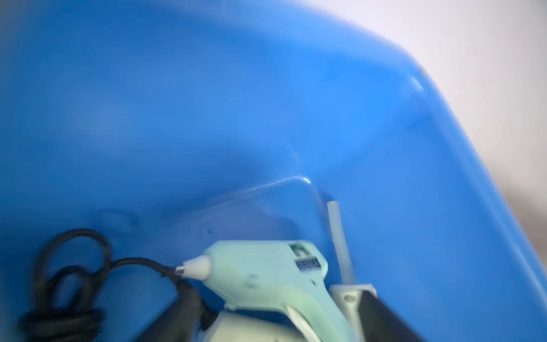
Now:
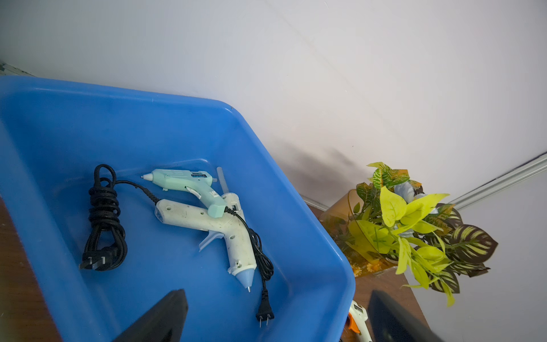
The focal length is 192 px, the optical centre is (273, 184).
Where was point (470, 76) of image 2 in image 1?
out of view
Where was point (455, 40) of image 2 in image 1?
out of view
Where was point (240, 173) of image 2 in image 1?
[390, 244]
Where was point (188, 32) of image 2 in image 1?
out of view
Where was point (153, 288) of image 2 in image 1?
out of view
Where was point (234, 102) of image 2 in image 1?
[431, 71]
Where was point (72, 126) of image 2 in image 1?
out of view
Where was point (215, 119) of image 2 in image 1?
[374, 112]
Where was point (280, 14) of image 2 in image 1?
out of view
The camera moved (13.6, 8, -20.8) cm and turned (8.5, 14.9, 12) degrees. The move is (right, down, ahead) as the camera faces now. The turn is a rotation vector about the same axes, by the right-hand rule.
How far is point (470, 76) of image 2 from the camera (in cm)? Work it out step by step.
Match in image 1: out of view, so can't triangulate
Depth by eye: about 37.5 cm
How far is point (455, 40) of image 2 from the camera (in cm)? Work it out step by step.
Match in image 1: out of view, so can't triangulate
Depth by eye: about 32.8 cm
